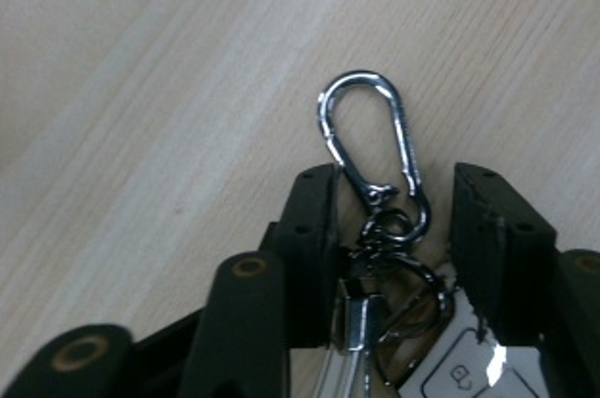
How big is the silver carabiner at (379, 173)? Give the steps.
Physical size ~ 4.6 cm
Opposite edges: (347, 74), (403, 243)
Size in the image = sqrt((403 - 347)**2 + (243 - 74)**2) = 178 px
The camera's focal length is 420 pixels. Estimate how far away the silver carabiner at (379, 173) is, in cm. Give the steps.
Depth = focal length * physical size / size in the image = 420 * 4.6 / 178 = 10.9 cm
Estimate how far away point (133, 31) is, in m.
0.111
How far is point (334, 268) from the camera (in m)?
0.081
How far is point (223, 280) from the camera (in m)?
0.063
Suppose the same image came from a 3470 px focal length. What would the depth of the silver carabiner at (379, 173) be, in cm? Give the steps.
Depth = focal length * physical size / size in the image = 3470 * 4.6 / 178 = 89.7 cm
